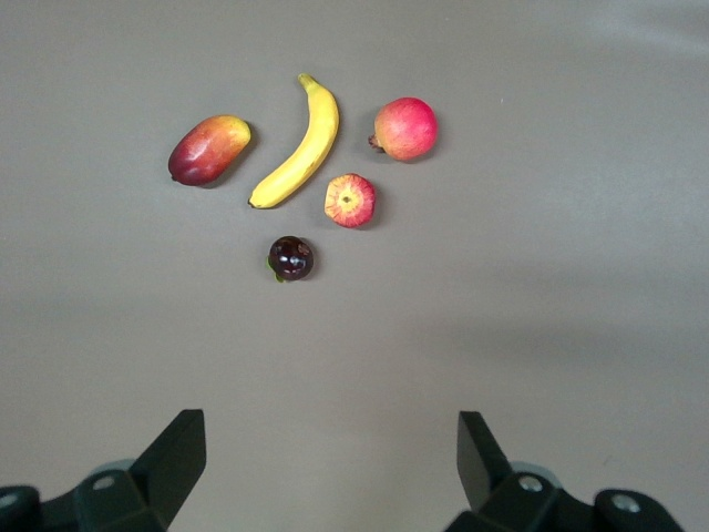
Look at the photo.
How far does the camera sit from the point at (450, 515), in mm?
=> 644mm.
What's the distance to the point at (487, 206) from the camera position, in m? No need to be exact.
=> 0.58m.
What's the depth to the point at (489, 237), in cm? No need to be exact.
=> 59cm.
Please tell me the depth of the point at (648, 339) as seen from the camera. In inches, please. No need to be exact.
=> 23in.
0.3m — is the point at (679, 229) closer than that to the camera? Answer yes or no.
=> No.
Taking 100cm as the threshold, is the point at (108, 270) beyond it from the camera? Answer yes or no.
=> No.
